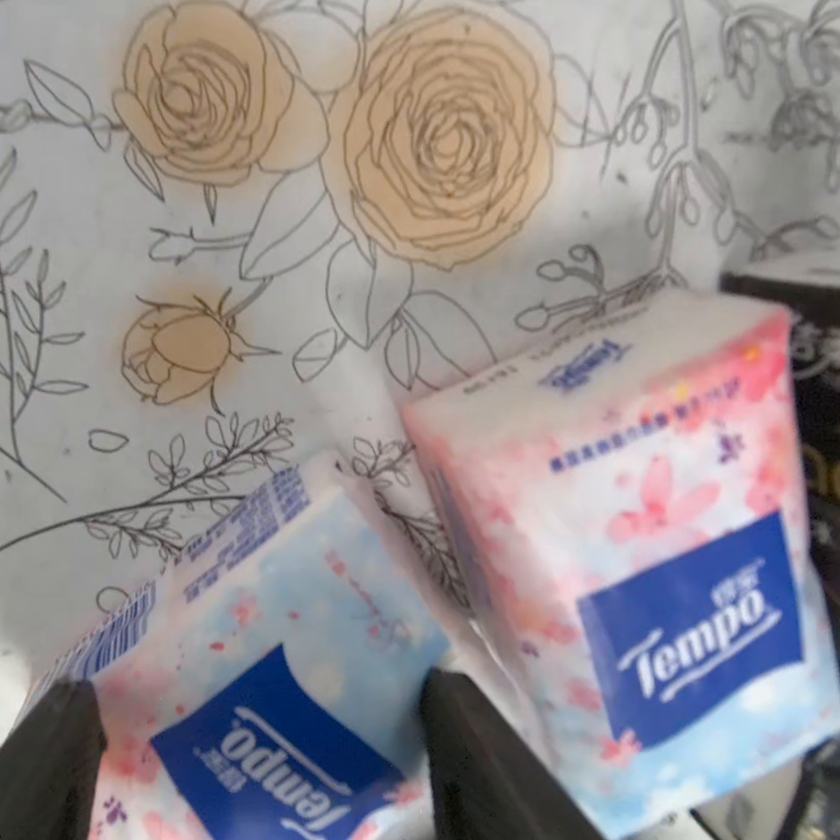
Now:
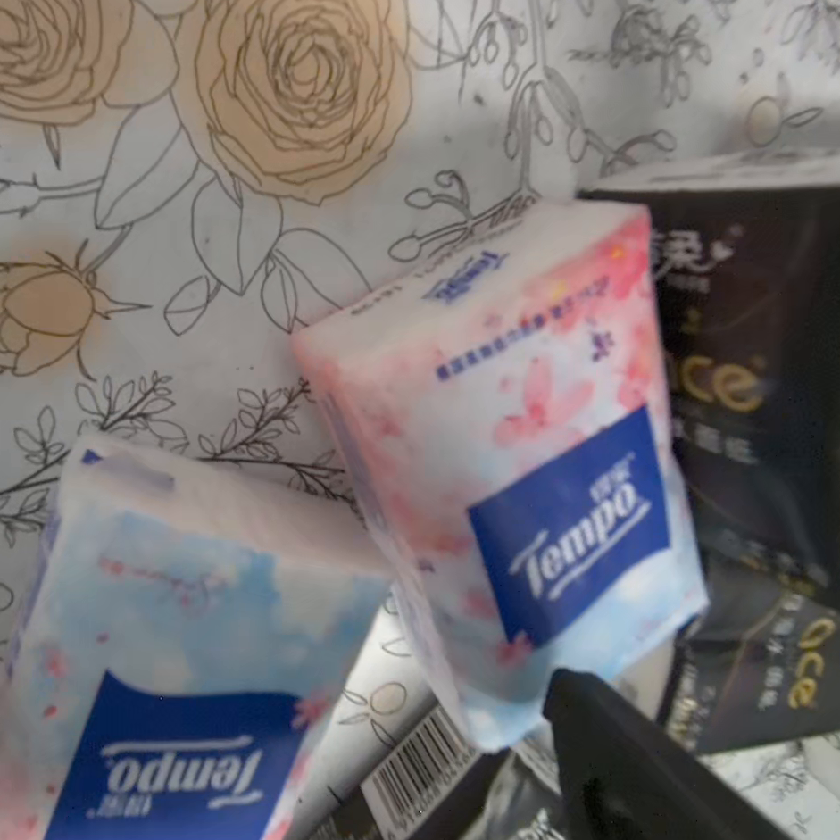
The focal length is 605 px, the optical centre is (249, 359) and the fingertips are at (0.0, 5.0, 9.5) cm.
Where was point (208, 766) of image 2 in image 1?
[303, 789]
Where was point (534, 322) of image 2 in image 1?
[656, 421]
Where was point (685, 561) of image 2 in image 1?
[820, 677]
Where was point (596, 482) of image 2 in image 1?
[719, 586]
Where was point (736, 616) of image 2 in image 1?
out of view
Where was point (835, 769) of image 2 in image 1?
out of view
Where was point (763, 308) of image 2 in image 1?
out of view
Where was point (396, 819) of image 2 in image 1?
out of view
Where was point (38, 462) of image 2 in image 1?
[166, 484]
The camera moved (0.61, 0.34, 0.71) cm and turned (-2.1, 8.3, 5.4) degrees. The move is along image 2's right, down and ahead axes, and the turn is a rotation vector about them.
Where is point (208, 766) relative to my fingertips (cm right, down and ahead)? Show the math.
Same point in image 1: (303, 789)
Lens distortion: small
Without the rotation = (303, 789) rotated by (2.1, -8.3, -5.4) degrees = (253, 751)
Disparity in x = 253 - 208 = 45 px
Pixels from centre = 253 - 249 = 4 px
Depth = (focal length * move right - pixels from centre * move ahead) / disparity = (605 * 0.61 - 4 * 0.71) / 45 = (369.05 - 2.84) / 45 = 366.21 / 45 = 8.1 cm
Right of the camera ≈ -0.6 cm
Down from the camera ≈ 5.1 cm
From the fingertips = (right, down, depth) - fingertips = (-0.6, 5.1, 8.1) - (0.0, 5.0, 9.5) = (-0.6, 0.1, -1.4) cm
Would the fingertips close on that exact spot? yes
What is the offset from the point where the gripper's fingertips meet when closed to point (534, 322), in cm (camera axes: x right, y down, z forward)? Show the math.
Same point in image 1: (656, 421)
Lens distortion: small, but non-square pixels can throw off triangulation
Estimated depth ≈ 8.4 cm
Right of the camera = (x - centre x) * depth / focal length = (534 - 249) * 8.4 / 605 = 4.0 cm
Down from the camera = (y - centre y) * depth / focal length = (322 - 359) * 8.4 / 605 = -0.5 cm
From the fingertips = (right, down, depth) - fingertips = (4.0, -0.5, 8.4) - (0.0, 5.0, 9.5) = (4.0, -5.5, -1.1) cm
Would the fingertips close on that exact spot? no
